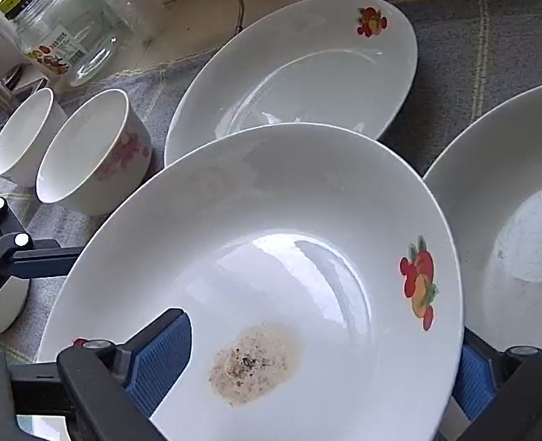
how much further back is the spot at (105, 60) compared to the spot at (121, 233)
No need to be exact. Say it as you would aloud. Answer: Thirty-eight centimetres.
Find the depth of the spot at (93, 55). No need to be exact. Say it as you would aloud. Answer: Fifty-eight centimetres.
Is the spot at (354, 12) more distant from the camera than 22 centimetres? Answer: Yes.
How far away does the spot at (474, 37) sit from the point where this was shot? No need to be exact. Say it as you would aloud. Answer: Twenty-nine centimetres.
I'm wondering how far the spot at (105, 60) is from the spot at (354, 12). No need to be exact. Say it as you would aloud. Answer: Thirty-seven centimetres.
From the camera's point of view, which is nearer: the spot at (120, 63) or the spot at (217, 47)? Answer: The spot at (217, 47).
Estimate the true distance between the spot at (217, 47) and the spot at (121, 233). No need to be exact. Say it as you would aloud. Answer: Twenty-nine centimetres.
